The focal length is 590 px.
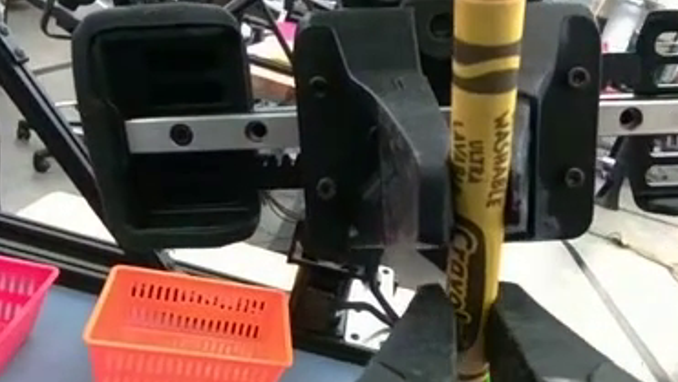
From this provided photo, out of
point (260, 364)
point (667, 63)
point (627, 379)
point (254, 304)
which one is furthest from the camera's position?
point (254, 304)

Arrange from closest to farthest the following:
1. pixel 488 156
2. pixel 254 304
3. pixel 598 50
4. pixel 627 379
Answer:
1. pixel 627 379
2. pixel 488 156
3. pixel 598 50
4. pixel 254 304

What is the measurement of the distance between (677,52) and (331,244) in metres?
0.11

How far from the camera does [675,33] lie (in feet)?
0.53

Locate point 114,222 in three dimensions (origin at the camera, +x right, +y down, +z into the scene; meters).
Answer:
(-0.059, 0.008, 0.166)

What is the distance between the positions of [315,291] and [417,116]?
1.591ft

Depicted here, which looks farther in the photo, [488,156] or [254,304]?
[254,304]

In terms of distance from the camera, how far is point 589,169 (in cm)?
14.4

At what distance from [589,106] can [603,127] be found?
1.7 cm

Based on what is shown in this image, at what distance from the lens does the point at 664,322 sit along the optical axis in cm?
294.2

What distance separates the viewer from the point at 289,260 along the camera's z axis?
0.60m

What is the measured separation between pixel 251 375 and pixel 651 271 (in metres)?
3.81

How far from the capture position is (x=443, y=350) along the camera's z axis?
0.252 ft

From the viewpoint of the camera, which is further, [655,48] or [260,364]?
[260,364]

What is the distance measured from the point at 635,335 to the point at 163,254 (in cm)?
272.5

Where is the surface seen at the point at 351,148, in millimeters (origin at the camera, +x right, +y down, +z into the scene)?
(4, -10, 147)

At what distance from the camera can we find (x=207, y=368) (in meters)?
0.46

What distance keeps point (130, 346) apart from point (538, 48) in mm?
395

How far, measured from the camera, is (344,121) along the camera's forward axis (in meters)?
0.14

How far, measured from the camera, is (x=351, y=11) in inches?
5.60

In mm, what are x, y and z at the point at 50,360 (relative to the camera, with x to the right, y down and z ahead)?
(-225, 134, 486)

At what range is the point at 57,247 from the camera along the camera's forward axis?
623mm

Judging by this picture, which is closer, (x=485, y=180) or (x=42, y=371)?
(x=485, y=180)
